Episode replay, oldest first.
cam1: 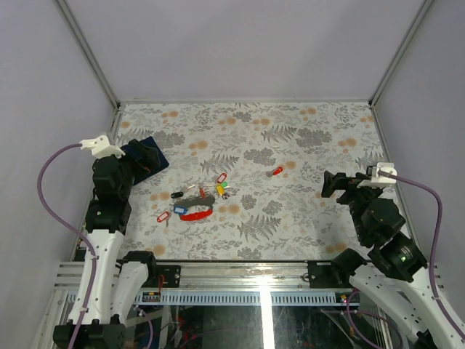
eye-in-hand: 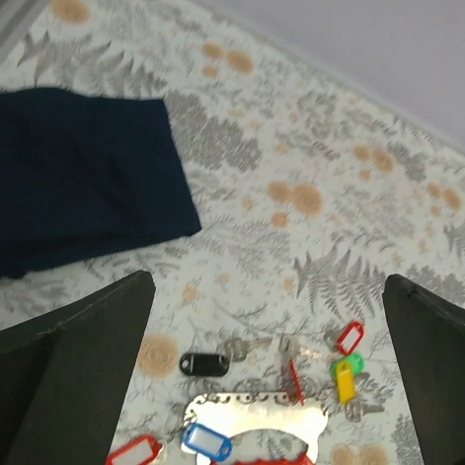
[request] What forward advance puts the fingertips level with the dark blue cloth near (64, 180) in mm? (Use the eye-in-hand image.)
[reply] 177 mm
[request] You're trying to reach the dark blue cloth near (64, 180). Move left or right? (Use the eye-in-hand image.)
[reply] left
